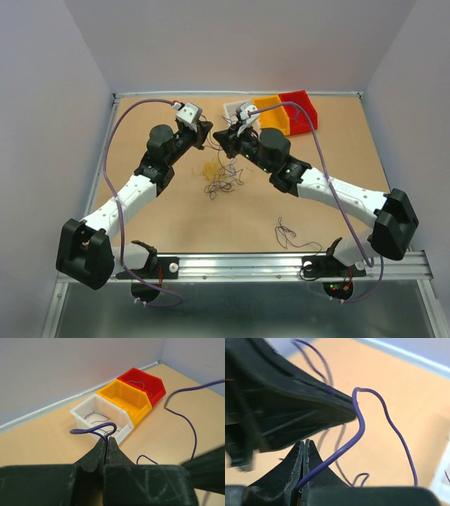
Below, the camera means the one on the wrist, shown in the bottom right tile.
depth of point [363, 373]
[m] 0.621 m
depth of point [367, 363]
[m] 0.644 m
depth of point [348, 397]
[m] 0.190 m
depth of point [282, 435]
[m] 0.175 m
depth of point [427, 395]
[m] 0.554 m
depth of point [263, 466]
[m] 0.473 m
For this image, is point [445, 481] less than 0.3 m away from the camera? No
